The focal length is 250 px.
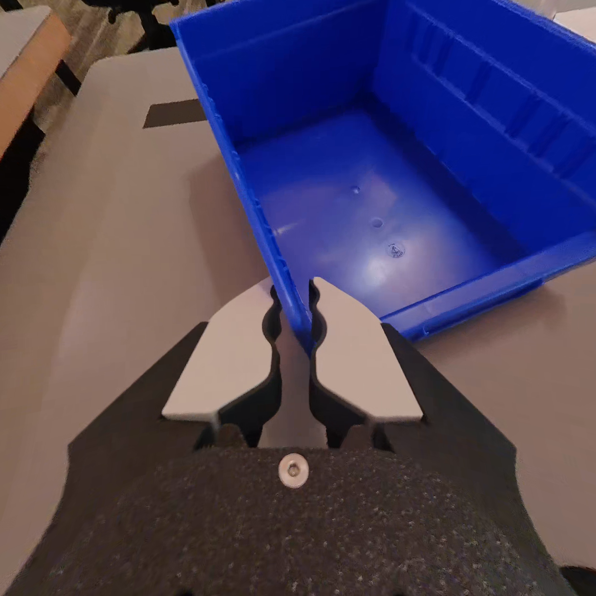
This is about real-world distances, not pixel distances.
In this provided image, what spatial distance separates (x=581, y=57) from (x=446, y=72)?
94 millimetres

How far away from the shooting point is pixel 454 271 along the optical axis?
0.668 feet

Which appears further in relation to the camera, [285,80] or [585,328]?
[285,80]

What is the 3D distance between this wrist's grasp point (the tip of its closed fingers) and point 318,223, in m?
0.112

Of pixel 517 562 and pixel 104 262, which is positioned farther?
pixel 104 262

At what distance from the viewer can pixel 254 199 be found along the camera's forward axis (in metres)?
0.161

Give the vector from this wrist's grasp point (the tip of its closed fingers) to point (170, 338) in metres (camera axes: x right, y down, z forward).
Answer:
(-0.104, 0.043, 0.063)

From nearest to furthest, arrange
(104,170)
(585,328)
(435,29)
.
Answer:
(585,328) → (435,29) → (104,170)

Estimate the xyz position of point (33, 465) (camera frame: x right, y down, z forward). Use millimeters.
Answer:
(-188, 119, 177)

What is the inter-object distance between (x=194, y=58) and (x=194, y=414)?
293mm

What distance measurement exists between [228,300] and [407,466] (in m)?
0.187

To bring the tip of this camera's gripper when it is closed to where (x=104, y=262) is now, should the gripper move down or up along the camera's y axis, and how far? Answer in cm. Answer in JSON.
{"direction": "up", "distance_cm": 2.6}

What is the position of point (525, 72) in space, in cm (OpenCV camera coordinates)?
(15.2, -15.0, 16.7)

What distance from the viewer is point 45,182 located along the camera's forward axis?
301 mm

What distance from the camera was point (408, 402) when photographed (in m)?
0.066

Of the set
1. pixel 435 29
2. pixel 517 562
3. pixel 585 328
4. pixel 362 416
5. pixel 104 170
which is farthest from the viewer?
pixel 104 170

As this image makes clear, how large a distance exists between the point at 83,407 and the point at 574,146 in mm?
381

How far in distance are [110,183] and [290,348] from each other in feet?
0.943

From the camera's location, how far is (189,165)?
287 millimetres

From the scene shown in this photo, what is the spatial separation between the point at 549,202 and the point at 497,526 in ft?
0.726

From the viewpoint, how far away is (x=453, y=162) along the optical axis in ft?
0.767

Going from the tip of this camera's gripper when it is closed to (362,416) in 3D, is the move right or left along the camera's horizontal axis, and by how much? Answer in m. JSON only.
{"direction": "right", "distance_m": 0.018}

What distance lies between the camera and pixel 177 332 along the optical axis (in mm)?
208

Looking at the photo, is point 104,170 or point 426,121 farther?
point 104,170

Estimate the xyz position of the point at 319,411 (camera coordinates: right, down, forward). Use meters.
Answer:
(0.006, 0.033, 0.073)

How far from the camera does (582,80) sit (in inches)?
5.70

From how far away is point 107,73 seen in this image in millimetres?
389
